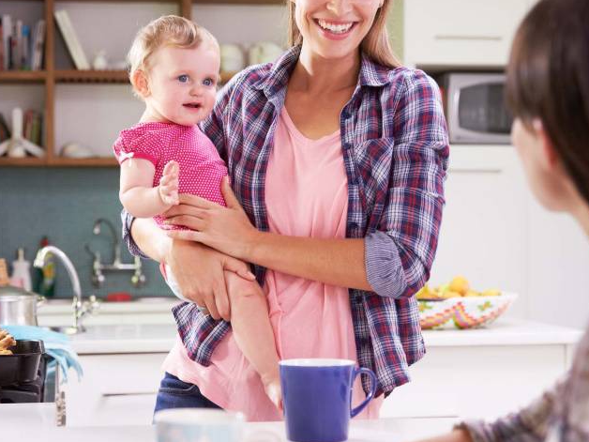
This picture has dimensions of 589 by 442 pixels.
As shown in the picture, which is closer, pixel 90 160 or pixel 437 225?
pixel 437 225

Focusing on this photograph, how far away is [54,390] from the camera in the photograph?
2.10 metres

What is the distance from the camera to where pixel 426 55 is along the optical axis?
4.38 metres

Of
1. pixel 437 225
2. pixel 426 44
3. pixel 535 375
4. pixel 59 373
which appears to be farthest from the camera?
pixel 426 44

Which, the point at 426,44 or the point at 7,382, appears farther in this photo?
the point at 426,44

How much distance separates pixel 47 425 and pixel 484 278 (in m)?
3.38

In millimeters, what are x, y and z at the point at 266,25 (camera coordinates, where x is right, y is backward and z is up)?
(-136, -4742, 954)

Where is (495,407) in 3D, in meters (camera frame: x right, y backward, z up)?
(0.67, -3.25, -0.62)

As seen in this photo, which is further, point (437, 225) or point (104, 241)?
point (104, 241)

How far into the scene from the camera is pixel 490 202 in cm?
446

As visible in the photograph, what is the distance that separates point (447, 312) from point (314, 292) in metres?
1.79

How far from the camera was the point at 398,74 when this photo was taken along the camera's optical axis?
5.30 feet

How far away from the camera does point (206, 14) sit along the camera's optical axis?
4.70 metres

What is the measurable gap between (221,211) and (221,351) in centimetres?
23

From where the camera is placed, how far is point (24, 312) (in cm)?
277

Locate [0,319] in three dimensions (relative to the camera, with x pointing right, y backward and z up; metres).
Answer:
(-0.83, -2.70, -0.28)

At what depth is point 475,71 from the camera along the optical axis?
4.56 meters

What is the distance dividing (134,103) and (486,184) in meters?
1.70

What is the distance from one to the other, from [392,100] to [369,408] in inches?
19.9

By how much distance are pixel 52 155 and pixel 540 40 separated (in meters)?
3.86

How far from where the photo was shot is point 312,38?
1612mm

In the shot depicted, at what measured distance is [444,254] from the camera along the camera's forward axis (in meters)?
4.46

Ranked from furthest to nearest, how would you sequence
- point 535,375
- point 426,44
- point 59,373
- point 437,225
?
point 426,44 → point 535,375 → point 59,373 → point 437,225
